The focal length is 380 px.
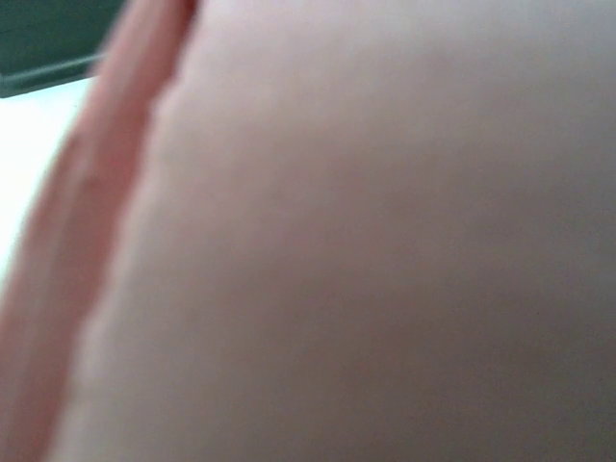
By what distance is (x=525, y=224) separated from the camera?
0.384ft

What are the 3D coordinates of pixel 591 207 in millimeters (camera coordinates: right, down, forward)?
(91, -8, 117)

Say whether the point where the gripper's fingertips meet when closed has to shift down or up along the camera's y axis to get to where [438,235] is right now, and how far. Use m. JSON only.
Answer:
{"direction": "up", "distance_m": 0.034}

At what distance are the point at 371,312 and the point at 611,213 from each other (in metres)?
0.08

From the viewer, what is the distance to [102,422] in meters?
0.11

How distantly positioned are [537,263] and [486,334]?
28 millimetres

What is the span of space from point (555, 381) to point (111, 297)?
0.438 feet

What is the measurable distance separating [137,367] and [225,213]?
0.179 ft

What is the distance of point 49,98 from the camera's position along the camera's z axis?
155 mm

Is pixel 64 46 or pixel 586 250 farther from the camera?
pixel 64 46

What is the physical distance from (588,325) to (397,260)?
0.06 meters

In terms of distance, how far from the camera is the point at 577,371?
102 millimetres

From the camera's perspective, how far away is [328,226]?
0.402 ft

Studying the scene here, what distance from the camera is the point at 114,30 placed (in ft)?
0.49

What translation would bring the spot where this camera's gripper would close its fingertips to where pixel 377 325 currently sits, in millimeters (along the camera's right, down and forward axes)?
(21, -8, 17)

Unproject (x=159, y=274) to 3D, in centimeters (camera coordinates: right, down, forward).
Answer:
(-4.7, 1.4, 12.3)

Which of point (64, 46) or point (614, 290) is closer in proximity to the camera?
point (614, 290)

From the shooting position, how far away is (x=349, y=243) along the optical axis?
12.0cm

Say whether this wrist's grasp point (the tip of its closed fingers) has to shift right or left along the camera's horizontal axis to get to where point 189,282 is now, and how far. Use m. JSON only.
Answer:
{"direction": "left", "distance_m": 0.037}

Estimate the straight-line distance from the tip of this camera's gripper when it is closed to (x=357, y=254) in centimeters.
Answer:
4.2

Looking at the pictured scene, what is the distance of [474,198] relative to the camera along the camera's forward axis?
12.2 centimetres

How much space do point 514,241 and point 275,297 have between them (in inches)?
2.97

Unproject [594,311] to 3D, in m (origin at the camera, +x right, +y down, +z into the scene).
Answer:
(0.083, 0.023, 0.107)

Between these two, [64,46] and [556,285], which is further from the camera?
[64,46]

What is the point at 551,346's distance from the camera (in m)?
0.10
